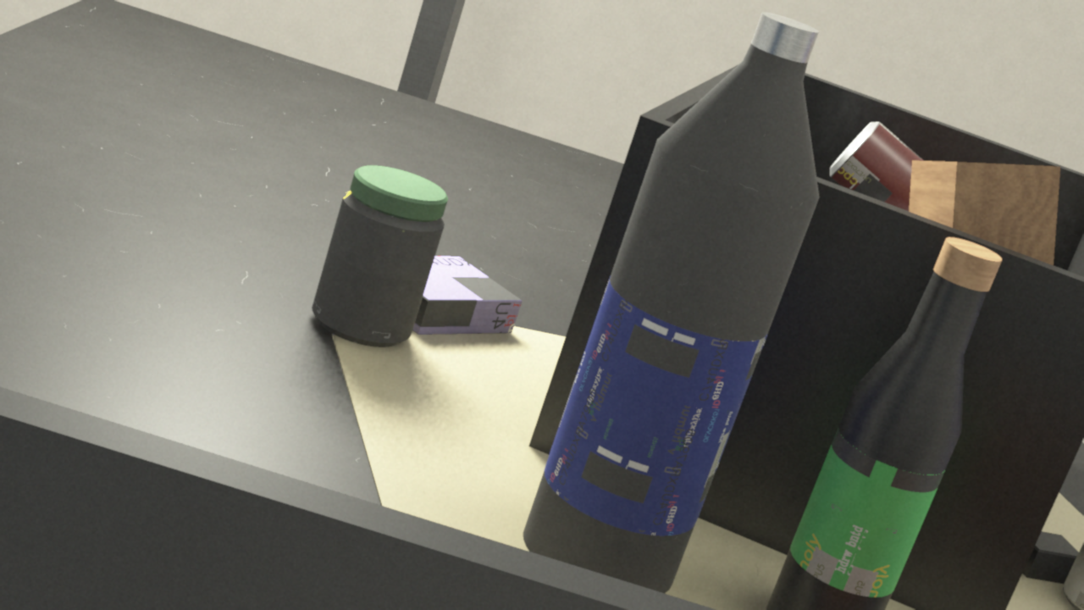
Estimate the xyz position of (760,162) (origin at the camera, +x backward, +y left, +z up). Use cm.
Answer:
(-82.2, -10.7, 7.0)

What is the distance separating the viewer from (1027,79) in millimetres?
4372

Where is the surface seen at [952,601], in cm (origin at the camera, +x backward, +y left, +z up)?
(-98.7, -24.2, -17.4)

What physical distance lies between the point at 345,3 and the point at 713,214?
3.288m

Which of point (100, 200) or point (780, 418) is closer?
point (780, 418)

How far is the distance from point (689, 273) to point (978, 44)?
3691 mm

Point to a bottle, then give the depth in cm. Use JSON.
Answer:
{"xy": [889, 450], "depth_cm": 86.7}

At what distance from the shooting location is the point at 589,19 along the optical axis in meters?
4.111

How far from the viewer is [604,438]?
0.870 metres

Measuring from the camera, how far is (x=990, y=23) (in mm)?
4296

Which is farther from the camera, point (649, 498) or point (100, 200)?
point (100, 200)

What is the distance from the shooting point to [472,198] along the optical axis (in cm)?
153.1

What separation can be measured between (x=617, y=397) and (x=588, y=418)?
0.023m

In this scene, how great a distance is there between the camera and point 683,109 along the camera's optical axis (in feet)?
3.396

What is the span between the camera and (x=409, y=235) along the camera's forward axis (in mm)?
1087

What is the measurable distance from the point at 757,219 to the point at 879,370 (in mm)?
117

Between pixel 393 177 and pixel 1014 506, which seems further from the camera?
pixel 393 177

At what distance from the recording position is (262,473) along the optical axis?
0.581 m
